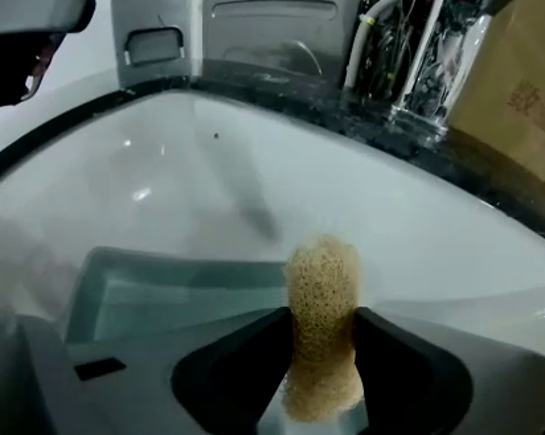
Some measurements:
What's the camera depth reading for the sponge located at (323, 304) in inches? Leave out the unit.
3.7
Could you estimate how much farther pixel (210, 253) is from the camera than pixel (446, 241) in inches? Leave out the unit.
3.3
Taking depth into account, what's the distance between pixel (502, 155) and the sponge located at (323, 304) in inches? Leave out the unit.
8.6
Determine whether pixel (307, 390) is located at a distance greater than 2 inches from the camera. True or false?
True
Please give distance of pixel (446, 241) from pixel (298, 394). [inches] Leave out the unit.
5.6
